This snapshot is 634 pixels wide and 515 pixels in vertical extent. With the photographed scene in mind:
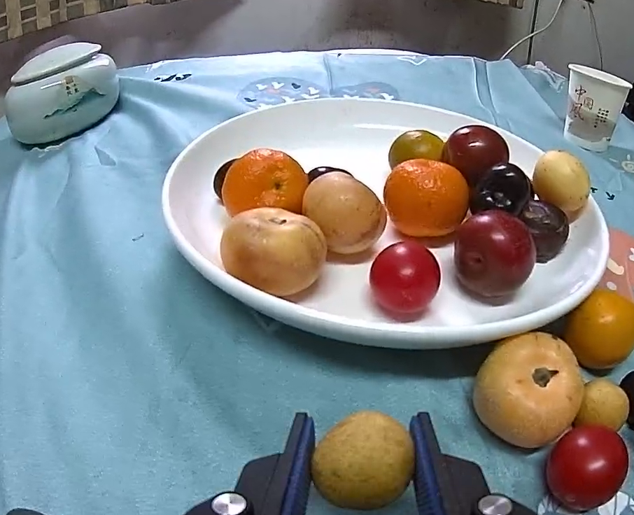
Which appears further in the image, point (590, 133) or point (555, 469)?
point (590, 133)

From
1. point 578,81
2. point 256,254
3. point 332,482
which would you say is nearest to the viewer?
point 332,482

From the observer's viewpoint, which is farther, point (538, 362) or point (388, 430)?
point (538, 362)

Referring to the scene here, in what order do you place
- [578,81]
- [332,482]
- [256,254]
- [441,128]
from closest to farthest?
[332,482] < [256,254] < [441,128] < [578,81]

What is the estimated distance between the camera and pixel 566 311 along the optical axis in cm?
15.2

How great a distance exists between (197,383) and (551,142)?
0.393 meters

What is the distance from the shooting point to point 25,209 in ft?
0.881

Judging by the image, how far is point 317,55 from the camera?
53.0cm

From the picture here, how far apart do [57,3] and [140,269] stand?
0.999m

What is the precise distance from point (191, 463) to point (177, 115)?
0.344m

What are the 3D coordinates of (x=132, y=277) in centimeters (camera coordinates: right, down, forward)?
(-9.8, 0.8, 21.4)

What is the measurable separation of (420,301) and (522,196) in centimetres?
8.4

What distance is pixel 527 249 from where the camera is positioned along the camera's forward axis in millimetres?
176

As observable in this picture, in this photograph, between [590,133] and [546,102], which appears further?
[546,102]

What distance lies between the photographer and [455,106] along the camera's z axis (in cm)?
42.7

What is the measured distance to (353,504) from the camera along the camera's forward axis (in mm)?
99

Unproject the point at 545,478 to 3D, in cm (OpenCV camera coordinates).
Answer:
(8.6, 8.2, 13.0)

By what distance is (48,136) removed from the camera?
0.374 m

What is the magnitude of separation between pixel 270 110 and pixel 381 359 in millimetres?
218

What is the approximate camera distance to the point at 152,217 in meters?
0.260

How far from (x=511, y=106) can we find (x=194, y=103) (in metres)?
0.361

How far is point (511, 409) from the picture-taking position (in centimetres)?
13.2

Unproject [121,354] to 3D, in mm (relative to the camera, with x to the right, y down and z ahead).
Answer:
(-88, 40, 175)
